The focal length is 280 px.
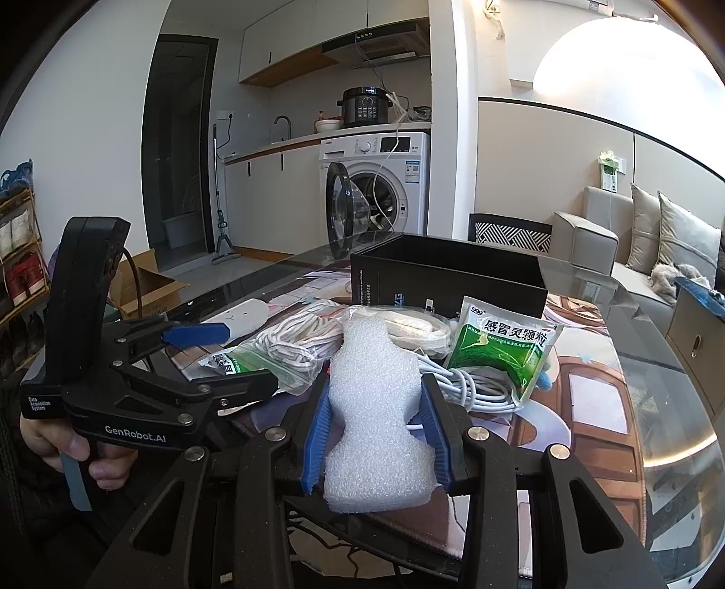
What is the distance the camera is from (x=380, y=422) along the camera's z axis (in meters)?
0.094

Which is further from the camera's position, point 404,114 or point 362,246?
point 404,114

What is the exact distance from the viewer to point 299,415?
0.092 metres

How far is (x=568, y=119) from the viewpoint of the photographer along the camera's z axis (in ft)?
3.398

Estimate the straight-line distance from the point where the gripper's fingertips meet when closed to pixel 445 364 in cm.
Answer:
7.6

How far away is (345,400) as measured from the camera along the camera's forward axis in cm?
10.3

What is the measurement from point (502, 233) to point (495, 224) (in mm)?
71

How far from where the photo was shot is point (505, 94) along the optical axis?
1.187 m

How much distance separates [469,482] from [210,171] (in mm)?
2563

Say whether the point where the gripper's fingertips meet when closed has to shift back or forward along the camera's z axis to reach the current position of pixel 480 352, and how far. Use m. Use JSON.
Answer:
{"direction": "forward", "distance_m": 0.053}

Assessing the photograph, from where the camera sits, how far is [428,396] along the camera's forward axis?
10.1cm

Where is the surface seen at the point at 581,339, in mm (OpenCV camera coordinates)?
(235, 29, 254)

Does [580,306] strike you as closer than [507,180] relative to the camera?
Yes

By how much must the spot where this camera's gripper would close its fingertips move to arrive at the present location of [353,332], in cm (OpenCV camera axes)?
(-1.2, -2.7, 1.1)

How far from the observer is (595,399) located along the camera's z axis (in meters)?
0.171

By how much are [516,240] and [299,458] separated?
1.786 meters

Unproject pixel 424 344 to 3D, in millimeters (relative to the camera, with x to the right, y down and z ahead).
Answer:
(33, 20, 188)

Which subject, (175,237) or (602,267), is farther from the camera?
(175,237)

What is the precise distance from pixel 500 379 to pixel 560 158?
1.717 m

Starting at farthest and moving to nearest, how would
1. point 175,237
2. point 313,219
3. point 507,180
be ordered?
point 175,237, point 313,219, point 507,180

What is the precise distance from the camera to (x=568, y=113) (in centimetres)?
101.5

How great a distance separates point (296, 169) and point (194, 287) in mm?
1041

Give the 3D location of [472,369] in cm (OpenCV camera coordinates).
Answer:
(6.7, 3.8, 18.3)

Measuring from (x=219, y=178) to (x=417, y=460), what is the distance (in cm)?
257.0

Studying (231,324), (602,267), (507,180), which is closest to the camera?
(231,324)

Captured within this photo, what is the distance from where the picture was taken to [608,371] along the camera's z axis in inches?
7.87

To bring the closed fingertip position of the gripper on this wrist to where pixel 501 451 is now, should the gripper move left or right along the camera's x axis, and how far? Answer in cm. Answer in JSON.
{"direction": "right", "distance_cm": 3.5}
